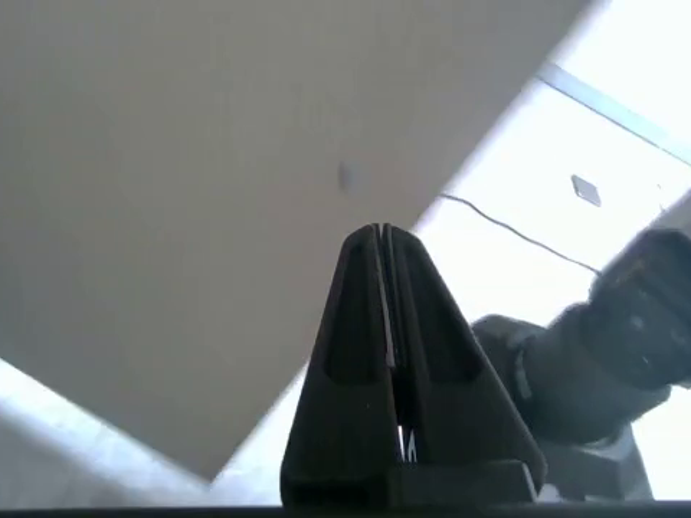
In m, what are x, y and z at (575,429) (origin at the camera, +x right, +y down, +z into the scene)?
(0.155, 0.115, 0.313)

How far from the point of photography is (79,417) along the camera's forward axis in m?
0.625

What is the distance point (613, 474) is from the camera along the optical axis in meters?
0.312

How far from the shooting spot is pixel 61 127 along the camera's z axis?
0.331m

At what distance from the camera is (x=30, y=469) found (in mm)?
568

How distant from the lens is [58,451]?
23.29 inches

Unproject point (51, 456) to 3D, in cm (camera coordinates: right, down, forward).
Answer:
(-37.0, 24.9, 58.4)

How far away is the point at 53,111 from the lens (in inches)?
12.72

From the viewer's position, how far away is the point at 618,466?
316 mm

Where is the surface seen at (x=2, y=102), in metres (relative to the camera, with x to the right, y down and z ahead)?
(-0.238, -0.108, 0.326)

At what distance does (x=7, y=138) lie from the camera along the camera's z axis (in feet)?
1.135

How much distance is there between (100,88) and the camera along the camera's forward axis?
307 millimetres
